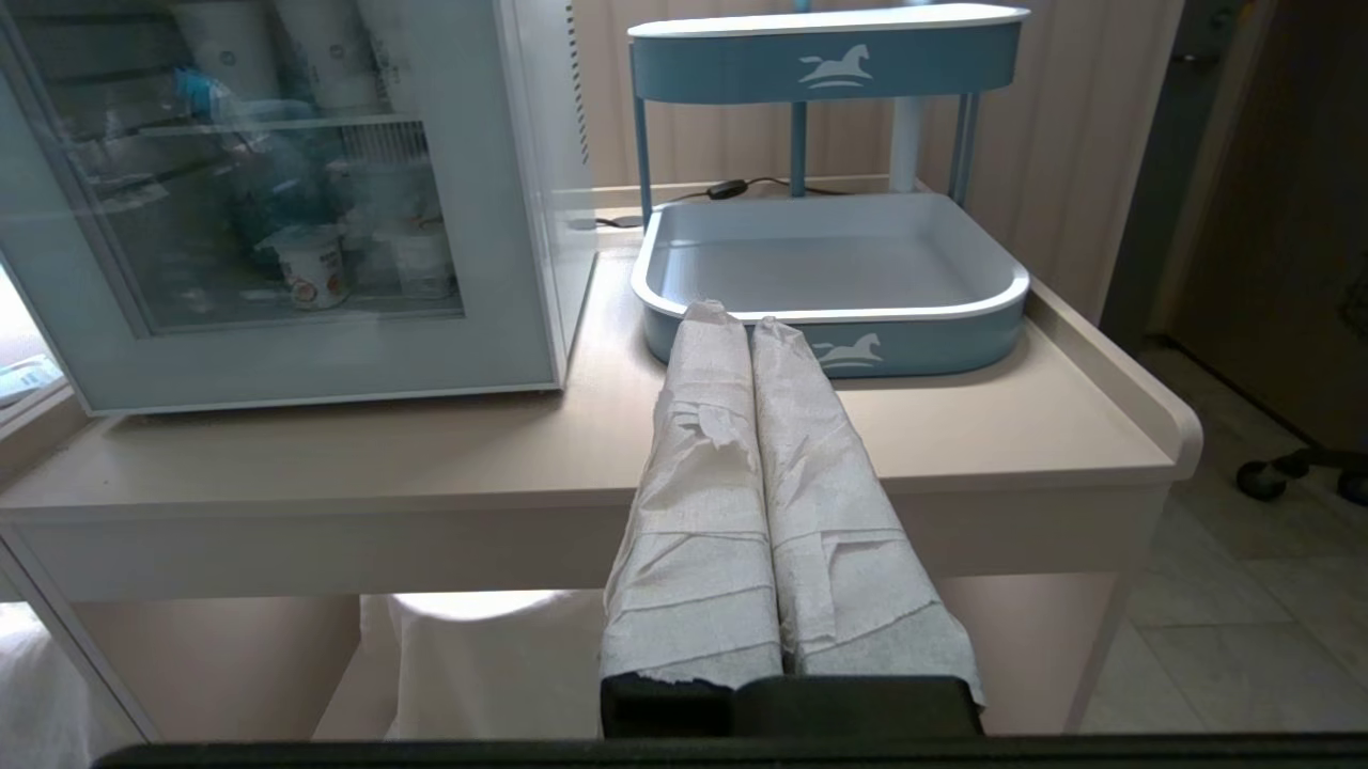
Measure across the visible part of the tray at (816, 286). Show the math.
Actual size ~ 33.0 cm
Edges: (635, 292), (1029, 280)
Apparent size = sqrt((1029 - 635)**2 + (292 - 280)**2) = 394 px
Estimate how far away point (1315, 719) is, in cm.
125.3
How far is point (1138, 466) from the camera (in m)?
0.46
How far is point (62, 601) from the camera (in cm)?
53.9
